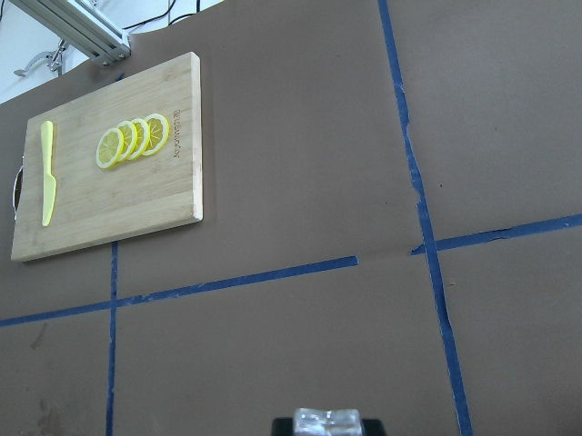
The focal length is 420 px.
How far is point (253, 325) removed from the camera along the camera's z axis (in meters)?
0.455

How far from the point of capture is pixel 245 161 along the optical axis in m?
0.514

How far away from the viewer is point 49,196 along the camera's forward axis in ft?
2.020

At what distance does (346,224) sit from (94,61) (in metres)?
0.487

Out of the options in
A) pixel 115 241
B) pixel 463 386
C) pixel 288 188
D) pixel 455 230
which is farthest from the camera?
pixel 115 241

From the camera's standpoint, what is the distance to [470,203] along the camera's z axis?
396 mm

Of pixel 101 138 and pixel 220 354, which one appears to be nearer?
pixel 220 354

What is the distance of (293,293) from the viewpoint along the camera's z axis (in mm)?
446

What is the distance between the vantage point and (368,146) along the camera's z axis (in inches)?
17.84

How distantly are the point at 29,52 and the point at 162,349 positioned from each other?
0.860 m

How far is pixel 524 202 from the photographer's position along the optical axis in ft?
1.240

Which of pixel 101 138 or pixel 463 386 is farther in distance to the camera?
pixel 101 138

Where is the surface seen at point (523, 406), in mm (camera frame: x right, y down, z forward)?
(188, 155, 340)

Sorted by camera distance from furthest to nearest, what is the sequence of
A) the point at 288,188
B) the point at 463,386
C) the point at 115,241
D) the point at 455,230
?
the point at 115,241, the point at 288,188, the point at 455,230, the point at 463,386

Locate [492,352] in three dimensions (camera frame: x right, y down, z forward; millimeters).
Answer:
(171, 117, 359)

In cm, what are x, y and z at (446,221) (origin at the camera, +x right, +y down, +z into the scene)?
(14.8, 0.4, 40.1)

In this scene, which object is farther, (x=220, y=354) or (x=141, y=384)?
(x=141, y=384)

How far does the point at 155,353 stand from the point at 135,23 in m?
0.559

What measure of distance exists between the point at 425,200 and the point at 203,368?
0.298 m

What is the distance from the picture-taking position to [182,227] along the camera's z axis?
52.6cm

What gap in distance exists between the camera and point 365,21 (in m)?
0.494

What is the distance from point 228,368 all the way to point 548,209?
13.77 inches

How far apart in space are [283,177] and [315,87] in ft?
0.378
